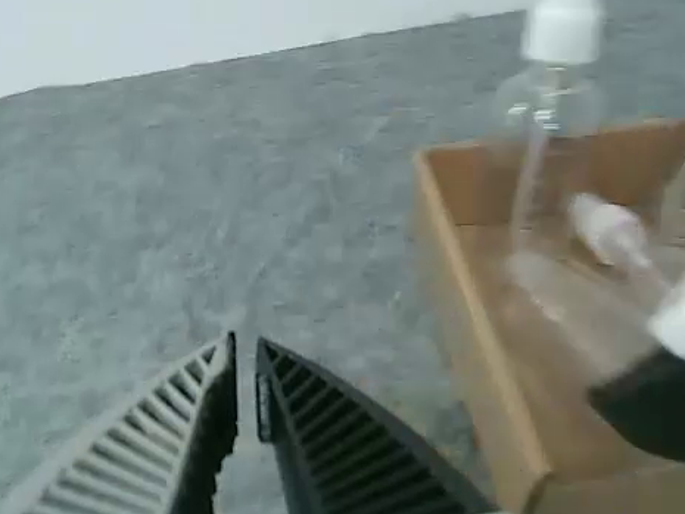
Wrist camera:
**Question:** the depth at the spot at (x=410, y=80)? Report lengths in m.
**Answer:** about 0.514 m

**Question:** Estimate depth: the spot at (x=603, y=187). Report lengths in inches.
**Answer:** about 14.6 in

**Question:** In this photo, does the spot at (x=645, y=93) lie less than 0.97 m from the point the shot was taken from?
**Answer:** yes

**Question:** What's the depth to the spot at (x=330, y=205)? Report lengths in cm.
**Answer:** about 42.3 cm

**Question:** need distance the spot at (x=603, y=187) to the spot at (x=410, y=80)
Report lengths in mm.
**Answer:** about 195 mm

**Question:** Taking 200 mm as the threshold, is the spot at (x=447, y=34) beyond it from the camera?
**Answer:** yes

